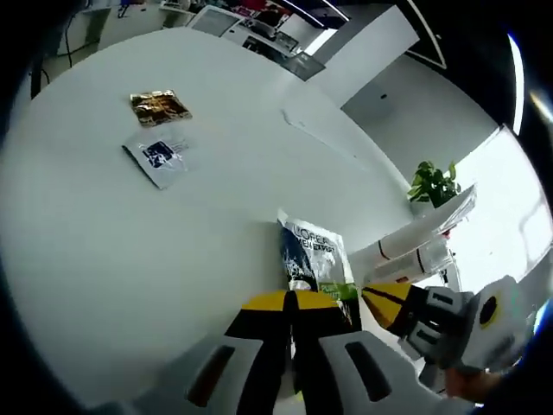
### does the point at (219, 201) exceed 30 centimetres in distance from the camera
True or false?
False.

### Need depth of the white table at (130, 259) from the camera. Use cm. Answer in a sentence.
The white table at (130, 259) appears at a camera distance of 8.1 centimetres.

### The point at (172, 241) and the point at (367, 113): how much farther off is the second one, in cm? Answer in a sentence.
The depth gap between the point at (172, 241) and the farther point at (367, 113) is 256.5 centimetres.

### i need the depth for the point at (175, 180)
Use cm. Answer in a sentence.
The point at (175, 180) sits 12.8 centimetres from the camera.

### How far back from the lens is the point at (164, 149), in cm? Answer in a sentence.
The depth of the point at (164, 149) is 13.2 centimetres.

### For this image, determine the depth of the point at (346, 311). Use cm. Answer in a sentence.
The point at (346, 311) has a depth from the camera of 14.0 centimetres.

